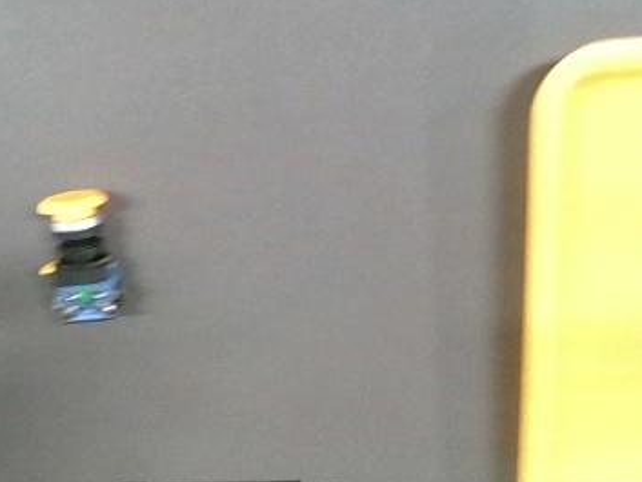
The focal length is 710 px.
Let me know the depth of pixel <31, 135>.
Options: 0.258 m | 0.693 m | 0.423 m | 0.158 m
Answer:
0.423 m
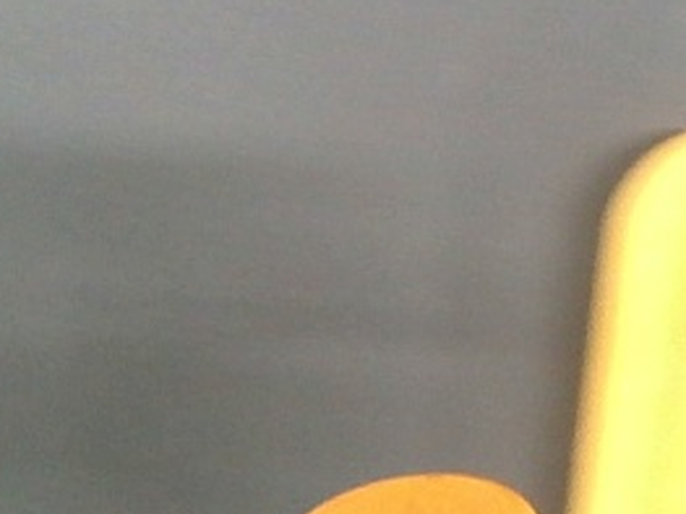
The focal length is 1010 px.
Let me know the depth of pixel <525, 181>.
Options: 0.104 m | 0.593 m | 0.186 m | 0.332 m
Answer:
0.332 m
